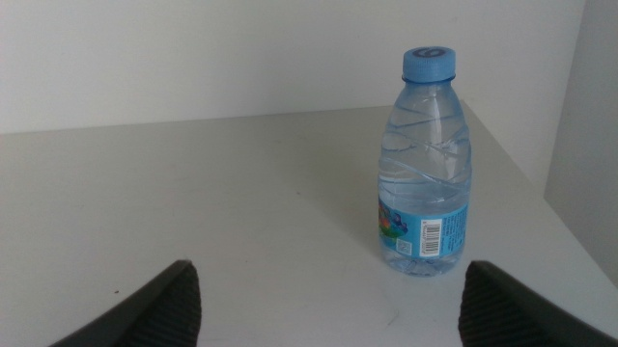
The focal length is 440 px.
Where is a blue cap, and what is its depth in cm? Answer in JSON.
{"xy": [428, 61], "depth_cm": 26.4}
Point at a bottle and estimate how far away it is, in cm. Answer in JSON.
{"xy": [426, 164], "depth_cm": 29.5}
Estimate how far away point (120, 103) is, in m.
0.627
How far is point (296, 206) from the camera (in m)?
0.437
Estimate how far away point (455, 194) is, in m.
0.304
